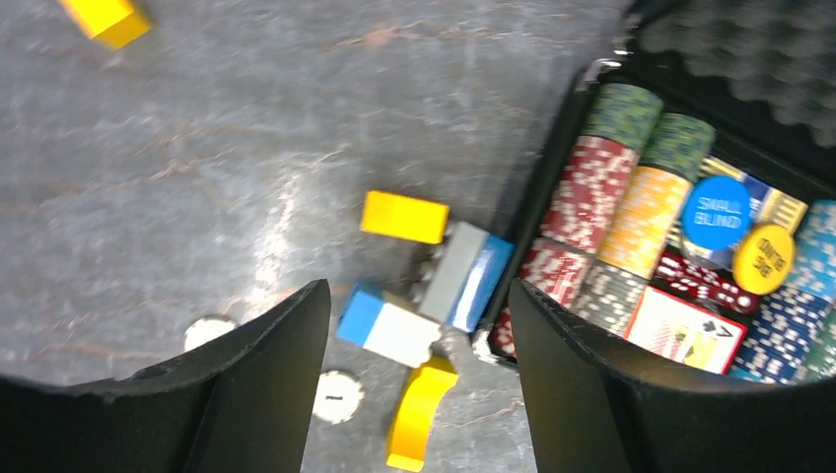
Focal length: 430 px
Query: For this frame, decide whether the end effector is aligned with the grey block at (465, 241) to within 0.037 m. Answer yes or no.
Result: No
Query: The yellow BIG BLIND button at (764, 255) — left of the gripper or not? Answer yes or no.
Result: No
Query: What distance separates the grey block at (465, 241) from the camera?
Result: Roughly 0.268 m
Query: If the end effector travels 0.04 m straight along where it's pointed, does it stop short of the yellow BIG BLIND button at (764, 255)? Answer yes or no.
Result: Yes
